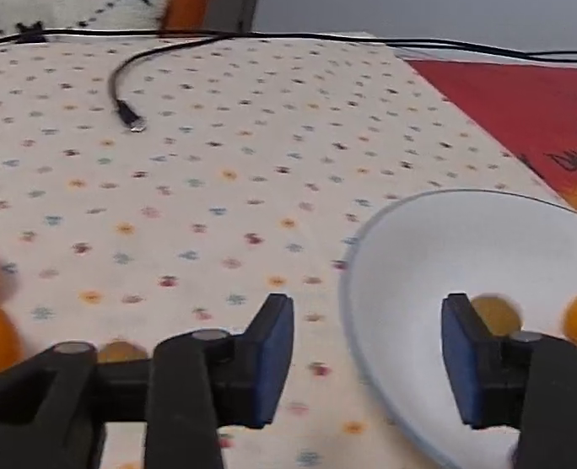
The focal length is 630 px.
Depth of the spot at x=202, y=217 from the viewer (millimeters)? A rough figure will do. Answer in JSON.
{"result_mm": 336}

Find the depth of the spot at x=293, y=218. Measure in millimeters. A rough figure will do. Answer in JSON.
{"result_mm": 351}

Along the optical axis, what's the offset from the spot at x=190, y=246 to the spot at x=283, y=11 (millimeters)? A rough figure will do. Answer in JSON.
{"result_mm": 1396}

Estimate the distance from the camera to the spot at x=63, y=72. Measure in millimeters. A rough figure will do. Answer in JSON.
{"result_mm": 435}

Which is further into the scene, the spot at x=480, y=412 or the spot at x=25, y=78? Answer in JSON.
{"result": "spot at x=25, y=78"}

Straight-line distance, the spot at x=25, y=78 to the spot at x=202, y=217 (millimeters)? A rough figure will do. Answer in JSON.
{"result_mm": 194}

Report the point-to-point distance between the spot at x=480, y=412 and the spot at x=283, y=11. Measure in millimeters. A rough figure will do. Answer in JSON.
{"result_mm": 1740}

